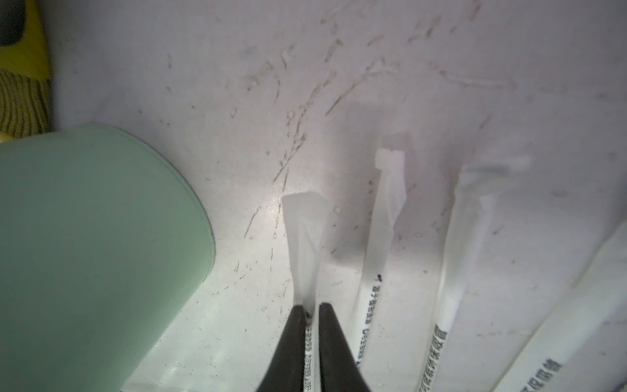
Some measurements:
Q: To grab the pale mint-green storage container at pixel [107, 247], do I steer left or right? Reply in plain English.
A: Relative to my fingers, the pale mint-green storage container is on my left.
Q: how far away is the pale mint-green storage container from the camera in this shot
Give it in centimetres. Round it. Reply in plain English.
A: The distance from the camera to the pale mint-green storage container is 8 centimeters.
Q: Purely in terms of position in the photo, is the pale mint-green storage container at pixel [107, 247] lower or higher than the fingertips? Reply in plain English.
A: In the photo, the pale mint-green storage container at pixel [107, 247] appears higher than the fingertips.
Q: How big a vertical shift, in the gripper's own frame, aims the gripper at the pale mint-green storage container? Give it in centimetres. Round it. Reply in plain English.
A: Measured in the wrist cam image, the pale mint-green storage container's vertical distance from the end effector's aim line is 4 centimeters up.
